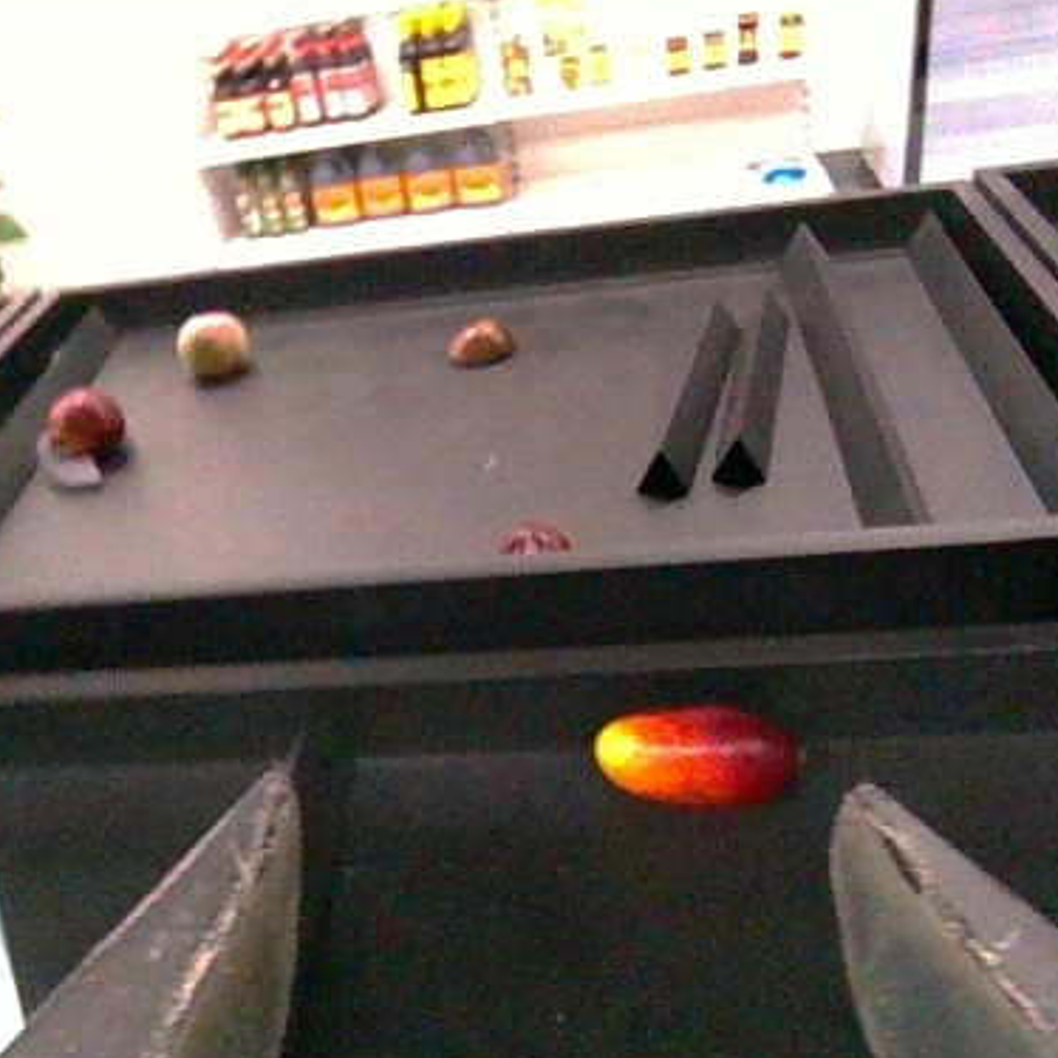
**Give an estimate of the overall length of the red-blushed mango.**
approximately 126 mm

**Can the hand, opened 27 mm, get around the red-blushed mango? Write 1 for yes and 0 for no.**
0

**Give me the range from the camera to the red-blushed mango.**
approximately 685 mm

